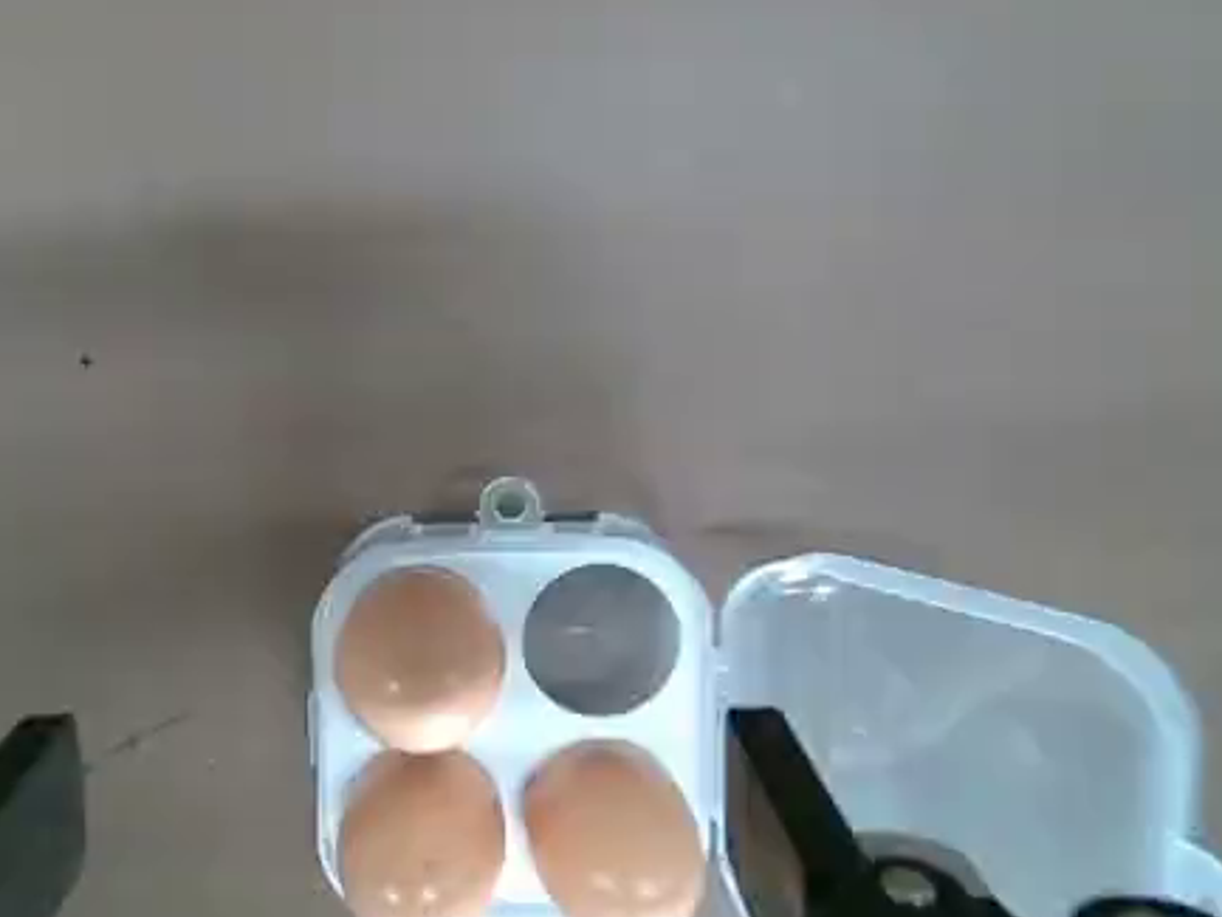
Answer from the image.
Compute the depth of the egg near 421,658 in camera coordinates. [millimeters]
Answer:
About 259 millimeters from the camera.
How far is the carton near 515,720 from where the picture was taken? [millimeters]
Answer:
284 millimeters from the camera.
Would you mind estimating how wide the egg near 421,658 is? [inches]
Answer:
Around 1.6 inches, I'd say.
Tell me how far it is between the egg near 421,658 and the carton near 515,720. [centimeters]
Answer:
It's about 4.2 centimeters.
